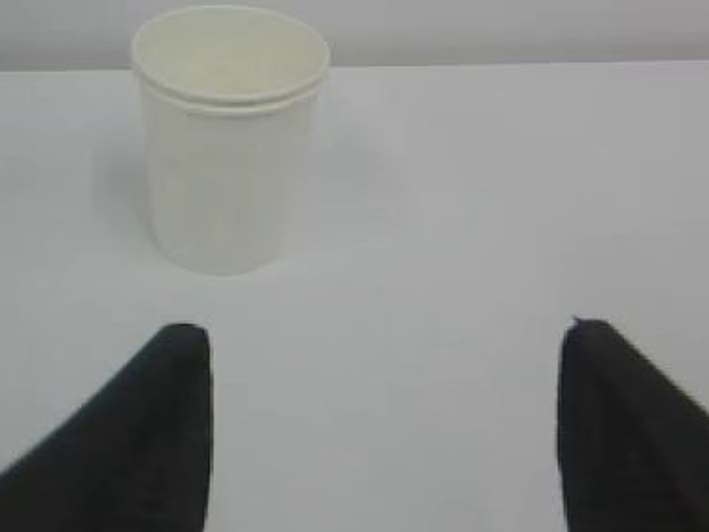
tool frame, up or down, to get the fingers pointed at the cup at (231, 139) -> down
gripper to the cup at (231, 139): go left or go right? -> left
